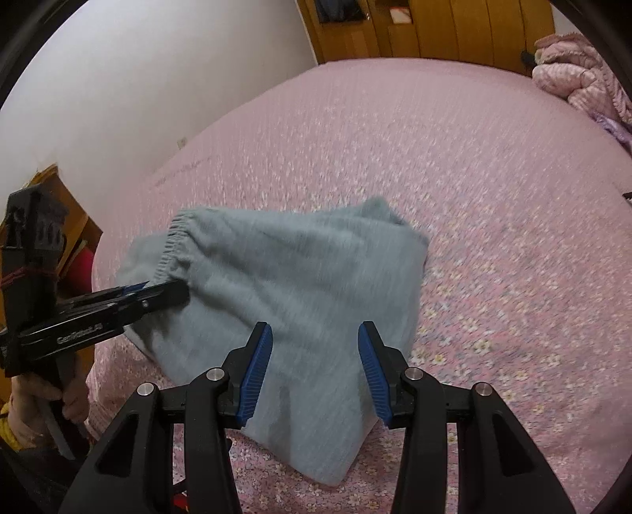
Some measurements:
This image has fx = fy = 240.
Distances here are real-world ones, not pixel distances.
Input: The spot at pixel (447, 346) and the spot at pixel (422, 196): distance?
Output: about 14.6 cm
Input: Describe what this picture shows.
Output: A wide-angle view shows a folded grey-blue garment on a bed with a pink floral cover, with black gripper jaws in front and another hand-held gripper touching the cloth at the left.
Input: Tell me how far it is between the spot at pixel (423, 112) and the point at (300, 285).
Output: about 39.1 cm
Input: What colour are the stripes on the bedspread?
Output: It has small flowers, not stripes.
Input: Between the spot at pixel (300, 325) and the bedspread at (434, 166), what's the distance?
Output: about 22.7 cm
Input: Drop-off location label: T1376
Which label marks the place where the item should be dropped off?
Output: T1376
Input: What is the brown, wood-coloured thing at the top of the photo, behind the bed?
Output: It is a piece of wooden furniture that looks like a cabinet.
